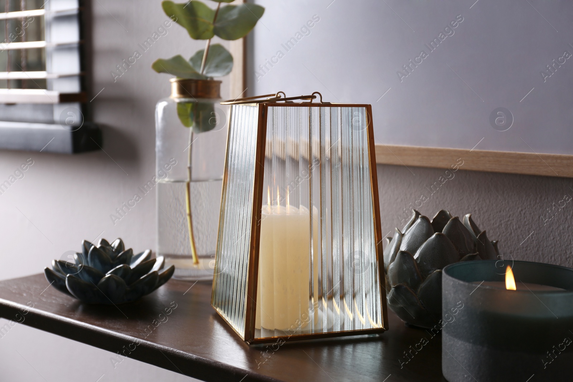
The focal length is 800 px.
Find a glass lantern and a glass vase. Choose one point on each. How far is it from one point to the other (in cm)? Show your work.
Glass lantern: at (299, 223), depth: about 69.9 cm
Glass vase: at (189, 176), depth: about 92.8 cm
Difference across the image: about 13.2 cm
Depth difference = 92.8 - 69.9 = 22.9 cm
Distance = sqrt(difference across the image^2 + depth difference^2) = sqrt(13.2^2 + 22.9^2) = 26.4 cm
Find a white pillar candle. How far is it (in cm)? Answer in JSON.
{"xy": [285, 269], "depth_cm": 69.8}
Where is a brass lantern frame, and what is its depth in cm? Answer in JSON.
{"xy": [257, 213], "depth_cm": 68.5}
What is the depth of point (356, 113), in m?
0.711
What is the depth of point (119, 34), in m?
1.176
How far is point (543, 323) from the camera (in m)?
0.587
